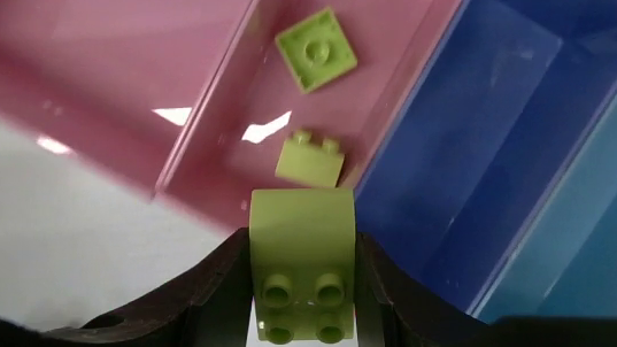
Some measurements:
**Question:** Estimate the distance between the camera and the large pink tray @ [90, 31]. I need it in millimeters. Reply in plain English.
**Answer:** The large pink tray @ [90, 31] sits 247 mm from the camera.

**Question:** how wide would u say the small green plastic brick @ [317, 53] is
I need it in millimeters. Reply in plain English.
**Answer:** Measured across, the small green plastic brick @ [317, 53] comes to 32 mm.

